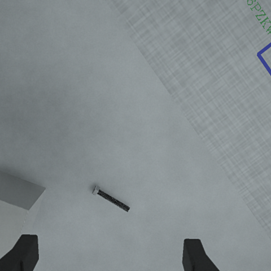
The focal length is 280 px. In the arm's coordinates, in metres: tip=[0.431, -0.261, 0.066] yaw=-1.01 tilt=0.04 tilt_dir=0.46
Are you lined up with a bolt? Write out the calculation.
Bolt: pixel (110, 199)
Where the gripper would land: (119, 174)
Error right in the picture: about -0.007 m
Error up in the picture: about -0.020 m
Picture right, in the arm's axes = (cos(yaw), sin(yaw)) = (cos(-1.01), sin(-1.01)) = (0.532, -0.847)
Picture up, in the arm's axes = (-sin(yaw), cos(yaw)) = (0.847, 0.532)
Move = error right * picture right + error up * picture up = -0.007 * (0.532, -0.847) + (-0.020) * (0.847, 0.532) = (-0.021, -0.005) m
Goal = tip + move = (0.431, -0.261) + (-0.021, -0.005) = (0.410, -0.266) m
Length of the move = sqrt((-0.021)^2 + (-0.005)^2) = 0.022 m
Lined up (within 0.02 m)? 0.022 >= 0.02, so no
